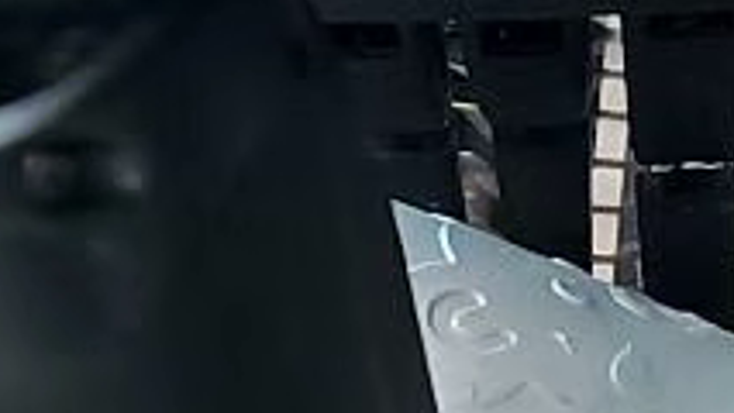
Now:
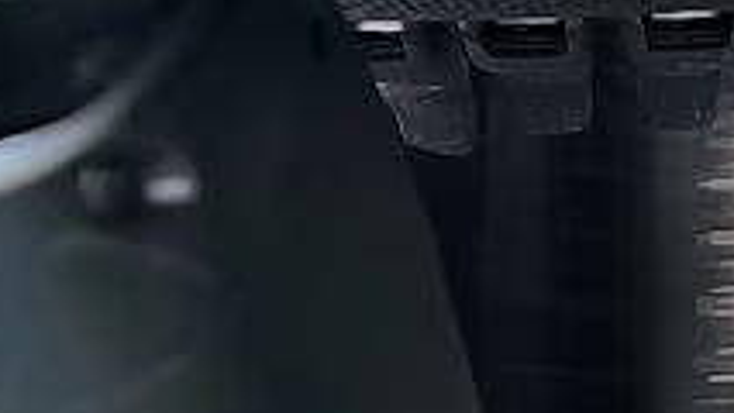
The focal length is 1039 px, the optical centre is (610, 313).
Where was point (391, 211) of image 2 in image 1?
on the gripper
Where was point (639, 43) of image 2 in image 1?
on the gripper
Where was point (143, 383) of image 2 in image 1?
on the gripper
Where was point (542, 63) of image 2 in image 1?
on the gripper
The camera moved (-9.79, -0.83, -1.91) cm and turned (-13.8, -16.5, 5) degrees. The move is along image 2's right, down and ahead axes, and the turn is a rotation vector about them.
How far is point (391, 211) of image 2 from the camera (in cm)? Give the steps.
In image 1: it moves with the camera, so can't triangulate
Depth by eye ≈ 6.8 cm
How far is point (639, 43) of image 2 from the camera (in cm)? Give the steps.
In image 1: it moves with the camera, so can't triangulate
Depth by eye ≈ 10.8 cm
